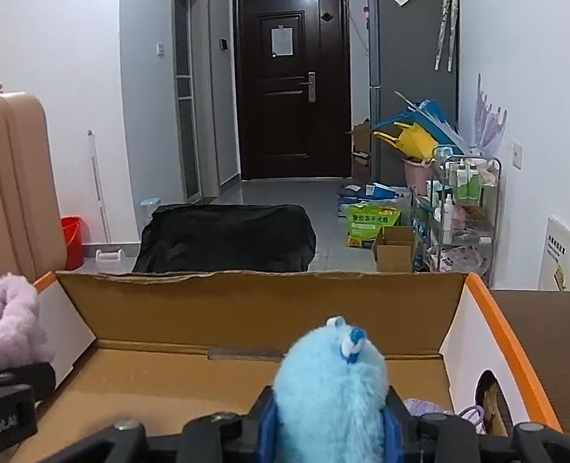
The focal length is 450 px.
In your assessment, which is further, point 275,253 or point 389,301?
point 275,253

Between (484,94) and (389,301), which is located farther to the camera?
(484,94)

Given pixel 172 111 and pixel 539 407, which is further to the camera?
pixel 172 111

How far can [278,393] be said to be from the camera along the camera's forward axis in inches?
4.72

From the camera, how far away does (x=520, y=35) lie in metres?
1.417

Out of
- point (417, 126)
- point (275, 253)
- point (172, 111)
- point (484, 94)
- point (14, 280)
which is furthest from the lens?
point (172, 111)

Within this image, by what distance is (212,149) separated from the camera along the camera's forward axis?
4.030 metres

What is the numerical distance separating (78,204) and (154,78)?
1013mm

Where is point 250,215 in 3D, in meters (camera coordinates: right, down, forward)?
(-0.091, -0.044, 1.180)

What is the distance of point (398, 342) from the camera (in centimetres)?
31.1

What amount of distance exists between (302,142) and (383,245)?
2.904 metres

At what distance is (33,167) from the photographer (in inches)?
16.73

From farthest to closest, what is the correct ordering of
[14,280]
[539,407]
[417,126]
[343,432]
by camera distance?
[417,126] → [14,280] → [539,407] → [343,432]

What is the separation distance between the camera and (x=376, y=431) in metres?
0.105

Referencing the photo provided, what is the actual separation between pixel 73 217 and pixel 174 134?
1.006 metres

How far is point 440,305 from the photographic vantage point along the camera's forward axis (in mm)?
298

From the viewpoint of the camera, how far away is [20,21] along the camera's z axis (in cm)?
243.1

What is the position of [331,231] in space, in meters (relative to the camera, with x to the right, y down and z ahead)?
(0.311, 0.001, 3.003)

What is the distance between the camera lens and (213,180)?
4125 mm

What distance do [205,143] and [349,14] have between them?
1979 mm

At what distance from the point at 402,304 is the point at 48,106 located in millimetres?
2971

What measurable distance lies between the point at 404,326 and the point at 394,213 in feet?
7.431

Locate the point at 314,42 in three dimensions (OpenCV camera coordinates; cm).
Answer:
(26.7, -197.9, 435.6)
